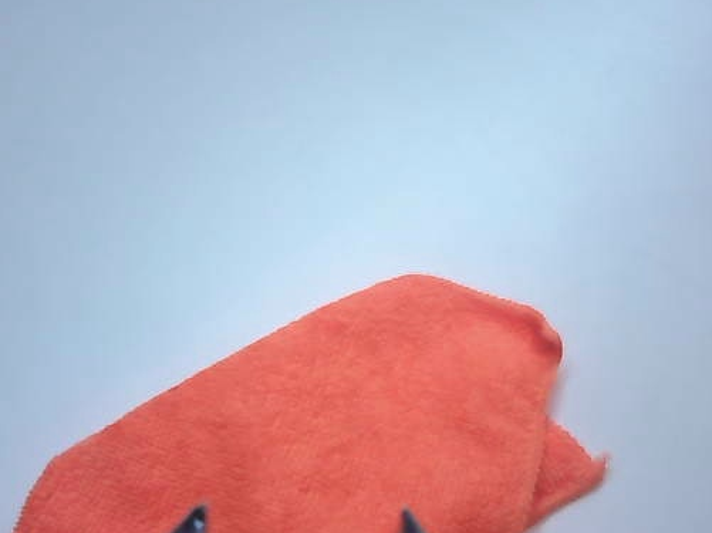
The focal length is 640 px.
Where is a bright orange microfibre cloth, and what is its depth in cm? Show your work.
Pixel: (398, 397)
Endpoints: (74, 446), (580, 446)
Size in the image = 580 - 74 = 506 px
True size ≈ 16.3 cm
Depth = focal length * true size / size in the image = 640 * 16.3 / 506 = 20.6 cm
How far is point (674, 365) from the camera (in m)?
0.237
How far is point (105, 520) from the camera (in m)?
0.191
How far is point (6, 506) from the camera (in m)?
0.208
